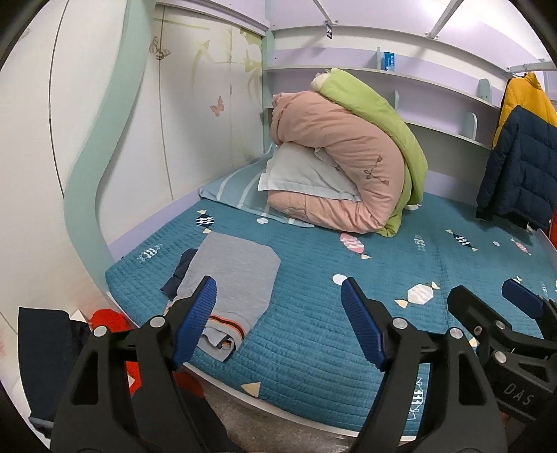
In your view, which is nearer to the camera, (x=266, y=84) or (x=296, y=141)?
(x=296, y=141)

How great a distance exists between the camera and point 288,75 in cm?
104.5

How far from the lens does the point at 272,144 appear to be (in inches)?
51.08

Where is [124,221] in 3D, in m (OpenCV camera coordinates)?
(-0.511, -0.012, 0.576)

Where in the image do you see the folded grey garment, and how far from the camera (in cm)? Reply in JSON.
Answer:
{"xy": [229, 278], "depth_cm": 49.0}

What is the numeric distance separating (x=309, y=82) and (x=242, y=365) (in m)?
1.296

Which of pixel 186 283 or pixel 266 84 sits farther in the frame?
pixel 266 84

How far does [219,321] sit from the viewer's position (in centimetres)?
39.3

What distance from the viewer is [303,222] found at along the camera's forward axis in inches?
30.03

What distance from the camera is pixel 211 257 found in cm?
53.3

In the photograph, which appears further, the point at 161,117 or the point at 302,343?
the point at 161,117

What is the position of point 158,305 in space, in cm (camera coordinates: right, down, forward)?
(-29.6, 19.7, 44.2)

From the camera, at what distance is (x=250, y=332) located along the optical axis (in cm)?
40.8

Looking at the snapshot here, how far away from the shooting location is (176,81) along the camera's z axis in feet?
1.944

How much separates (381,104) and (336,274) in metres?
0.681

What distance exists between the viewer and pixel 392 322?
0.239 ft

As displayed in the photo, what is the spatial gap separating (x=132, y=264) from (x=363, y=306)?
2.225 ft

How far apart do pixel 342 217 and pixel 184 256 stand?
50.2 cm
